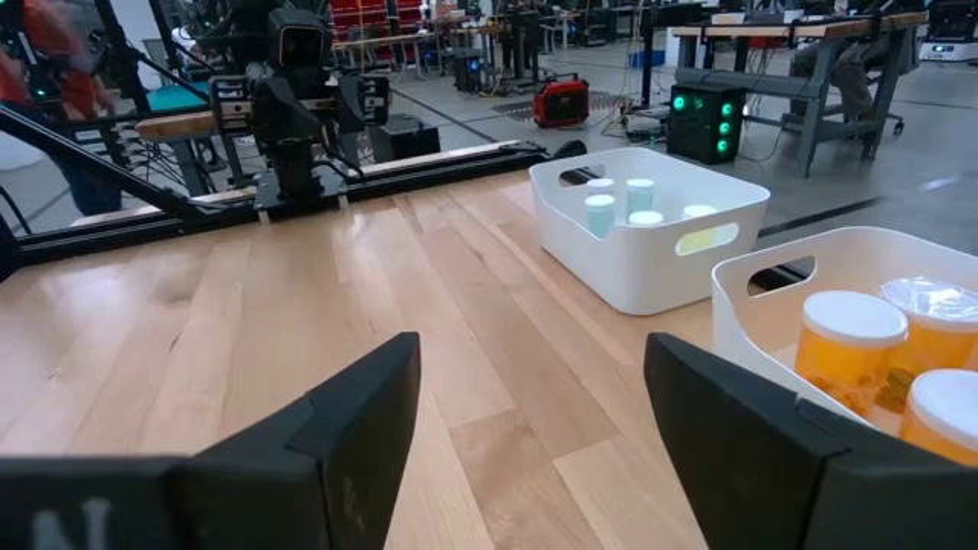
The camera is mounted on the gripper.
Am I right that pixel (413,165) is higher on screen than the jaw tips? yes
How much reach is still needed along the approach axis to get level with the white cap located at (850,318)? roughly 14.0 centimetres
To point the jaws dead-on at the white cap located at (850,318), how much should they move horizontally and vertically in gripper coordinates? 18.1 centimetres to the right and 5.6 centimetres down
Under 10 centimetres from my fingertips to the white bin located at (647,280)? no
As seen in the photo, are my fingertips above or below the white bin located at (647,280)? below
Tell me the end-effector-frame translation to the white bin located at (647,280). 11.0 centimetres to the right, 8.0 centimetres down and 25.8 centimetres forward
